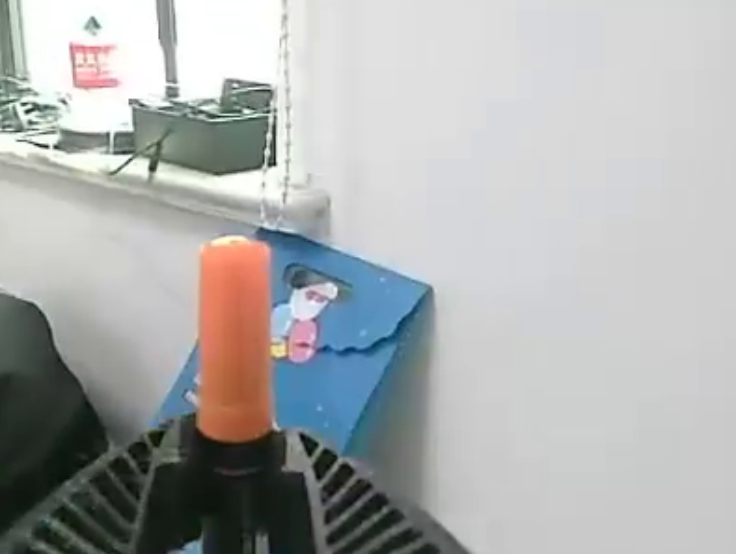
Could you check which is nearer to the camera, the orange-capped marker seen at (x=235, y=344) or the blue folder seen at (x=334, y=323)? the orange-capped marker
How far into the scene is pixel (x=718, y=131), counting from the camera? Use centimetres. 50.5 centimetres
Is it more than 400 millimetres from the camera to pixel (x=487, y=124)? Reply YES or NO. YES
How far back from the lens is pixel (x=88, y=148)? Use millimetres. 1106 millimetres
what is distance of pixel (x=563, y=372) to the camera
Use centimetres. 61.1 centimetres
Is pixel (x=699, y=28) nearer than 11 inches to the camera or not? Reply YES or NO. NO
